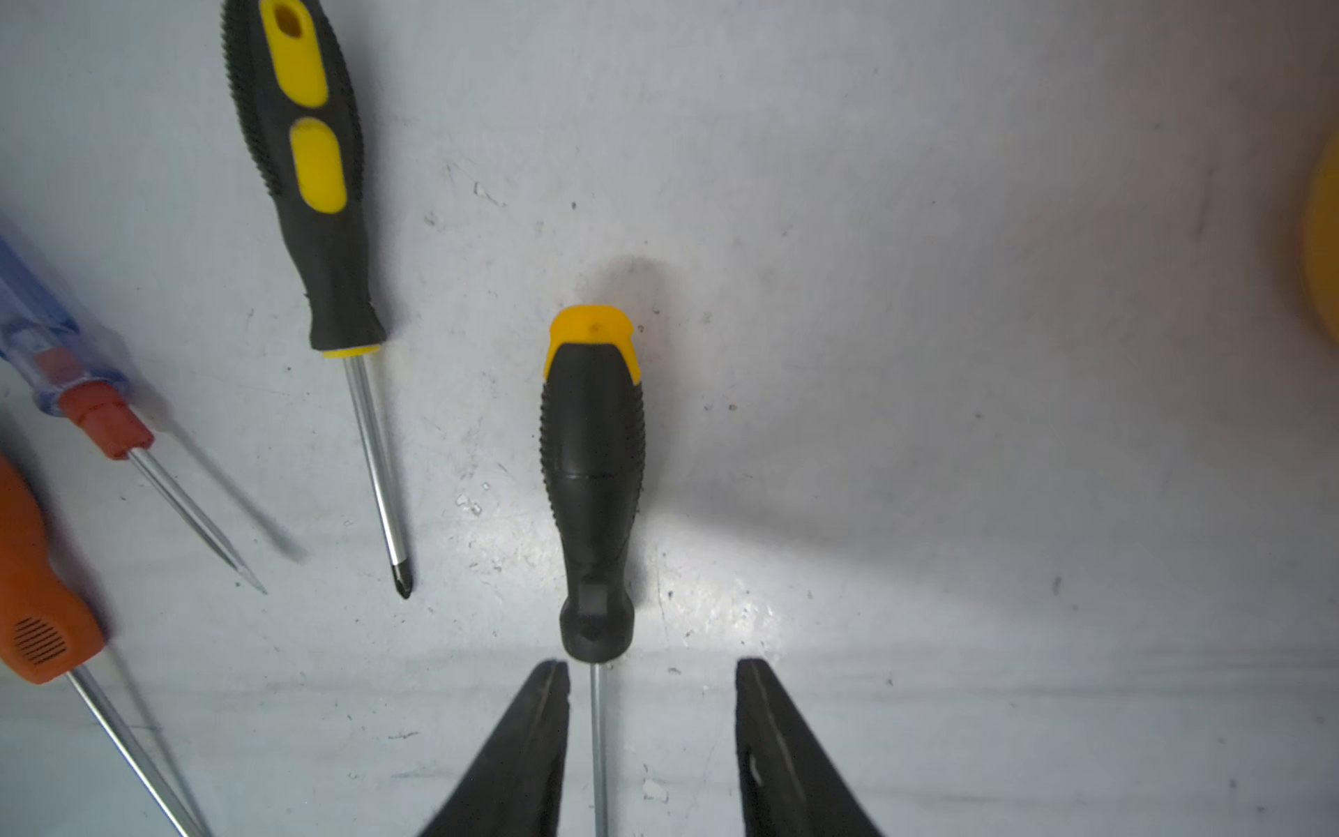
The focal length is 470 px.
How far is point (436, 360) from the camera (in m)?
0.14
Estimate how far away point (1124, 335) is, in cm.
10.5
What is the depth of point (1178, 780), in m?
0.12
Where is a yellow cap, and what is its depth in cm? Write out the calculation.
Pixel: (595, 327)
Opposite edges: (550, 340), (633, 346)
Apparent size = √((633 − 550)² + (346 − 340)²) = 83 px
Actual size ≈ 1.9 cm
Depth = focal length × actual size ÷ apparent size = 470 × 1.9 ÷ 83 = 10.8 cm
